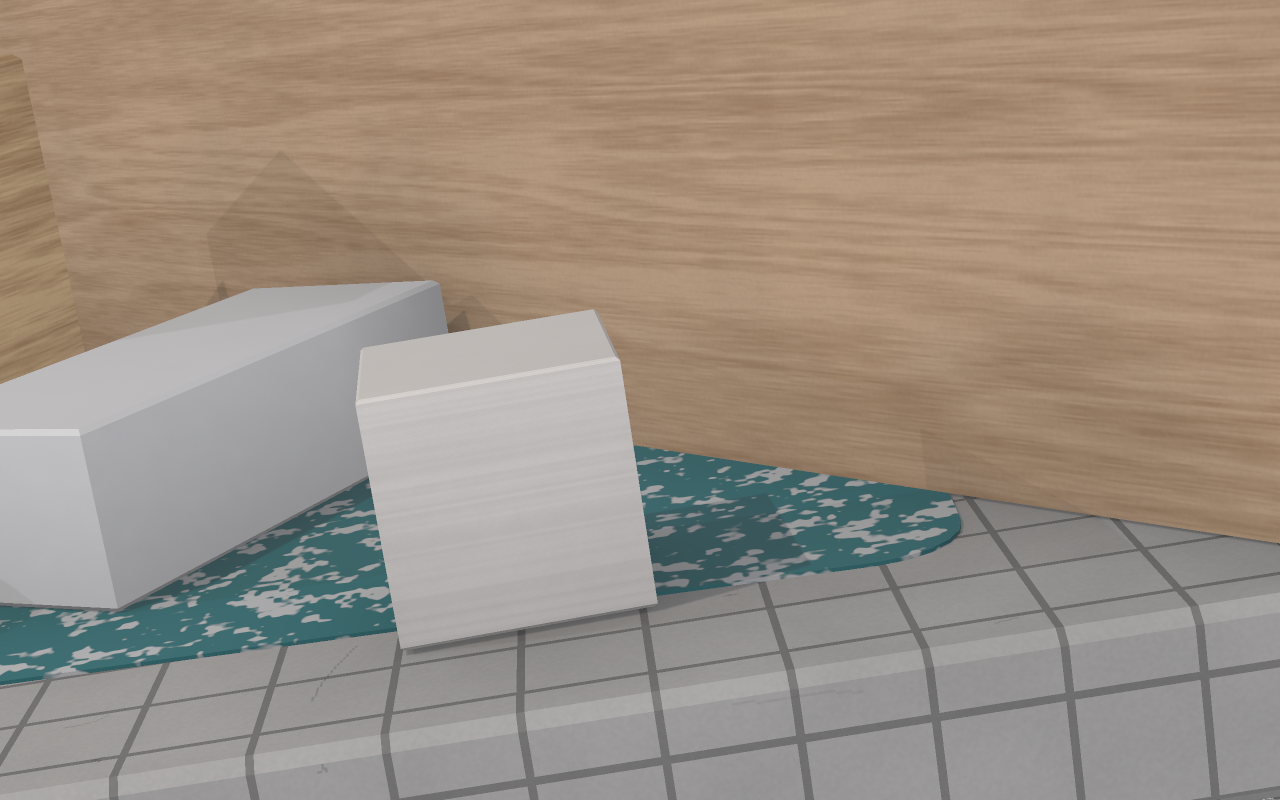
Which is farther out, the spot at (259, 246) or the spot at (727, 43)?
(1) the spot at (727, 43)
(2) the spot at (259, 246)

(2)

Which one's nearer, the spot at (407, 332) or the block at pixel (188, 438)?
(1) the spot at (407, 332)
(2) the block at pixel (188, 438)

(2)

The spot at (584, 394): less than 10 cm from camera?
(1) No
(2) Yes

(1)

